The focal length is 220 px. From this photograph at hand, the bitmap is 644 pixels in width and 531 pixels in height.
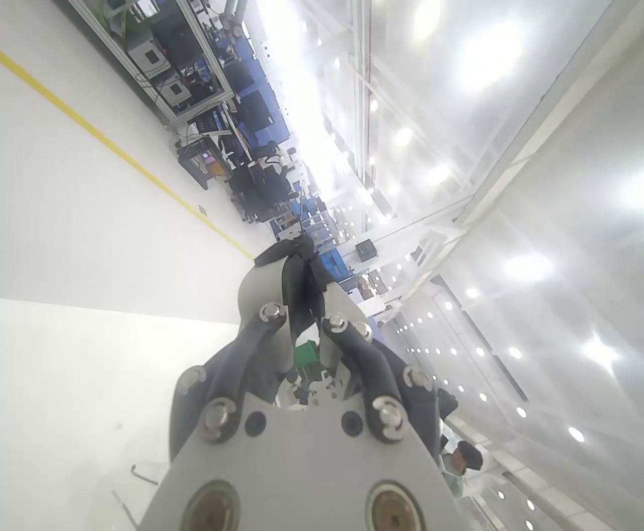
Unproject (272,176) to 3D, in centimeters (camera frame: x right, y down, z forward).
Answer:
(-65.1, -154.1, 396.1)

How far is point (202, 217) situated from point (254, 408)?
9.254 ft

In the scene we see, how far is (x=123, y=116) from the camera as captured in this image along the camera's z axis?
6.354 feet

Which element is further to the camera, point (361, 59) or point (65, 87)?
point (361, 59)

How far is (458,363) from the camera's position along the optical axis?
635.7 centimetres

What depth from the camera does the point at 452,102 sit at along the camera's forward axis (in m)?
3.939

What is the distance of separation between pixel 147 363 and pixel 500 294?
6.140 meters

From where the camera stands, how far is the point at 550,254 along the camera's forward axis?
3696mm

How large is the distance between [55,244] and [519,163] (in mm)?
5537

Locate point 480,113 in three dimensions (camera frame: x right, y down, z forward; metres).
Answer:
(2.772, -2.447, 3.650)

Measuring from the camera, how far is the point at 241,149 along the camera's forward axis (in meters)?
3.135

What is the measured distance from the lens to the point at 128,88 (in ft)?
7.271

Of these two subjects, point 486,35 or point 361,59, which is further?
point 361,59

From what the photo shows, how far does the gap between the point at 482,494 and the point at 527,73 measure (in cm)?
813.6

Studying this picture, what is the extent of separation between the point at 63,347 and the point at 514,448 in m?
8.552

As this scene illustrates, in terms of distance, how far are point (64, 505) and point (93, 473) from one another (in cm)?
3.4

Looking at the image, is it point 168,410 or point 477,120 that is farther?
point 477,120

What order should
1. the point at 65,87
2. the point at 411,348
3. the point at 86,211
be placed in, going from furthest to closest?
the point at 411,348 → the point at 65,87 → the point at 86,211

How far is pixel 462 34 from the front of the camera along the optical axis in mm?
3372

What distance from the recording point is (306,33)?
5.137m

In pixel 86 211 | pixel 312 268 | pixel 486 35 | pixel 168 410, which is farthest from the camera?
pixel 486 35

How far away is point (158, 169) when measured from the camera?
6.935 ft

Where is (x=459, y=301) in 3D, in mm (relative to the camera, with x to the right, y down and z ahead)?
(3955, 1005, 5924)
